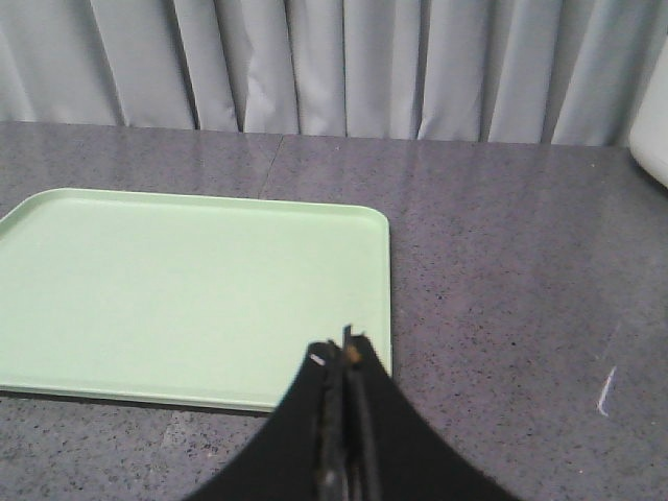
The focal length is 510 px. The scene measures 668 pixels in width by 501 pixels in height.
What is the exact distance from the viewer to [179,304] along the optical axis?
416 millimetres

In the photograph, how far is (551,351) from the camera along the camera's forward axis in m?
0.384

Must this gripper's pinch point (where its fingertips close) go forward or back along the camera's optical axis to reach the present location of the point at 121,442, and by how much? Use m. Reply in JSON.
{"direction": "forward", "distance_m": 0.197}

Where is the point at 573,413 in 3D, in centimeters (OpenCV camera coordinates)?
(15.7, 11.4, 33.6)

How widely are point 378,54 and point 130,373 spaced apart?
496 mm

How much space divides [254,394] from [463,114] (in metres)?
0.509

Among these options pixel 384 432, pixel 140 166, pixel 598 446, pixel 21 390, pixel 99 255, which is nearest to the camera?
pixel 384 432

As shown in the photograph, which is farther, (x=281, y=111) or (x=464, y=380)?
(x=281, y=111)

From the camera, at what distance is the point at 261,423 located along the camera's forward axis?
0.325m

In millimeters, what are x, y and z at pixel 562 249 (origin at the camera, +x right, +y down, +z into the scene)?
(222, 11, 497)

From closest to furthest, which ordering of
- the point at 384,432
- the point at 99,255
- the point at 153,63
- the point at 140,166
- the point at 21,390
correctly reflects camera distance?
1. the point at 384,432
2. the point at 21,390
3. the point at 99,255
4. the point at 140,166
5. the point at 153,63

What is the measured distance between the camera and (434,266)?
1.545ft

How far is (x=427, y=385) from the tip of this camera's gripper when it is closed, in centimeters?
25.4

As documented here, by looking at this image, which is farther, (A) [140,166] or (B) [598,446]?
(A) [140,166]

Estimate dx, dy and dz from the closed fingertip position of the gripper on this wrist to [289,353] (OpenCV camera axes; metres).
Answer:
(-0.033, 0.052, 0.257)

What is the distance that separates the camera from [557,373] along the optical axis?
365mm

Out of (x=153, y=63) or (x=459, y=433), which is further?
(x=153, y=63)

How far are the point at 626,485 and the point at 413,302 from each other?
0.188 meters

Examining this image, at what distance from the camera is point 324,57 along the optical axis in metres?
0.678

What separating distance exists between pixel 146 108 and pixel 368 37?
0.329m

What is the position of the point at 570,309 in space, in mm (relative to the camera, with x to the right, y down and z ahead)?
(196, 58, 423)

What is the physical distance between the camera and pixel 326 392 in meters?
0.088

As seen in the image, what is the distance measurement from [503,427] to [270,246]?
0.843 ft

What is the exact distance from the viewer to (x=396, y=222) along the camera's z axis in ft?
1.760

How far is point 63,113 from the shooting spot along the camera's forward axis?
0.756 meters

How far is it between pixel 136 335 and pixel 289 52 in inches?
17.84

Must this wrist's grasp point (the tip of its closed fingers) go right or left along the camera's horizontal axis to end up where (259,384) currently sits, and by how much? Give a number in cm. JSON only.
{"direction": "left", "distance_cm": 5.1}
